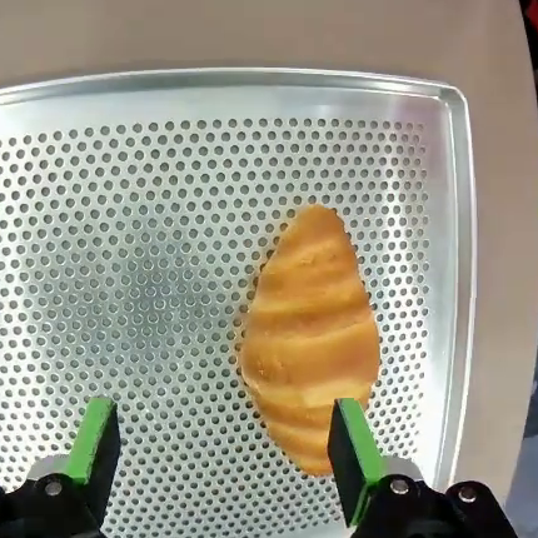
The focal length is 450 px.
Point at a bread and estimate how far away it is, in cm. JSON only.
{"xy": [308, 355], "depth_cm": 20.3}
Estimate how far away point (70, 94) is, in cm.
20.9
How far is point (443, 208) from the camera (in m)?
0.252
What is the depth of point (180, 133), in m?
0.222
